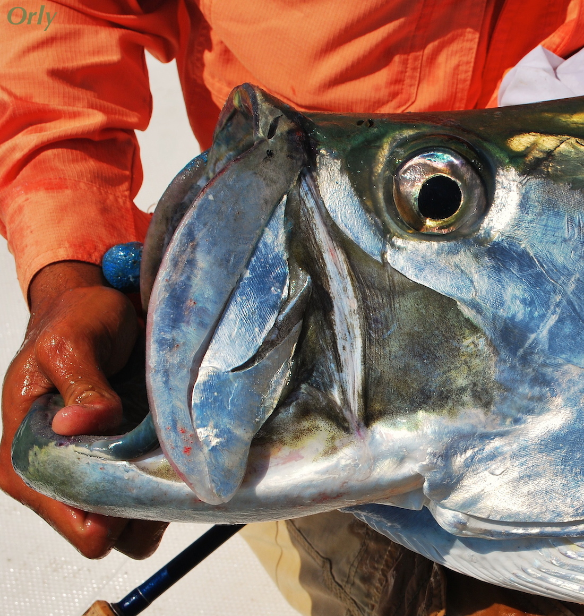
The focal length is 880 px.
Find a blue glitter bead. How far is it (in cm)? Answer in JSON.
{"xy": [123, 266], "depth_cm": 59.1}
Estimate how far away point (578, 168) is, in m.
0.392
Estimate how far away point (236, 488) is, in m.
0.379
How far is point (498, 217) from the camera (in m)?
0.385
